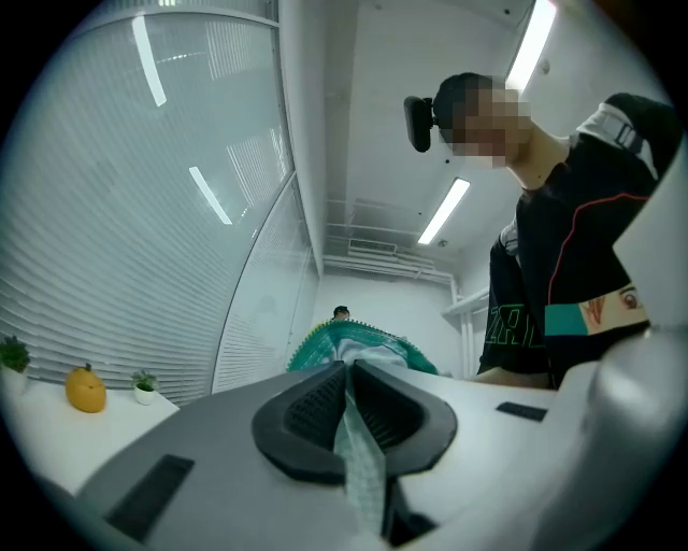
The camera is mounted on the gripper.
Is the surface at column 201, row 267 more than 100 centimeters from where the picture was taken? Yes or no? No
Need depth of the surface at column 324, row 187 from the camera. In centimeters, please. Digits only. 224.3
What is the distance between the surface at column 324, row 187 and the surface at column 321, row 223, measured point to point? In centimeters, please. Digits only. 55.7
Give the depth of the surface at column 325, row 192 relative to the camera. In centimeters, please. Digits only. 236.5
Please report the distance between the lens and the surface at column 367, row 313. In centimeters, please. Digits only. 305.5
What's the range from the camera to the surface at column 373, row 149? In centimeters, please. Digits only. 177.2
